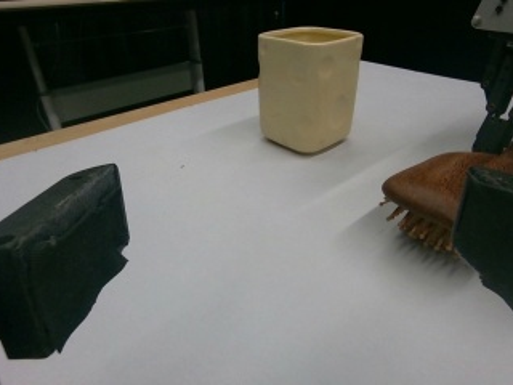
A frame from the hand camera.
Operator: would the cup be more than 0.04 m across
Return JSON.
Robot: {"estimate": true}
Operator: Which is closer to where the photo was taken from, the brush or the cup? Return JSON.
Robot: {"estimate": "brush"}
